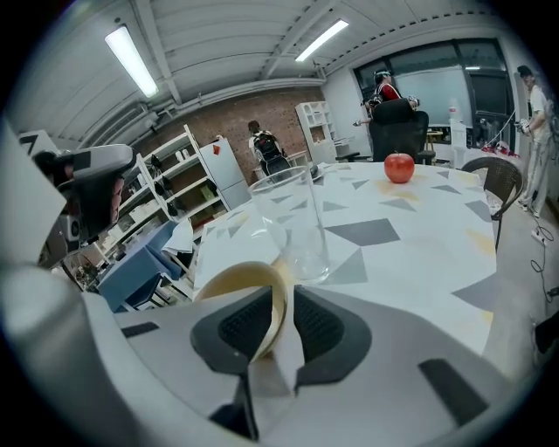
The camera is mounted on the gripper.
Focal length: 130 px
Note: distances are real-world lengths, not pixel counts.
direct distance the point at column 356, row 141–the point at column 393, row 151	3.08 m
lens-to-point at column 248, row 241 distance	0.31 m
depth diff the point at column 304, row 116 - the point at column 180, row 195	0.43 m
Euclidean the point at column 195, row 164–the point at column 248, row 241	2.92 m
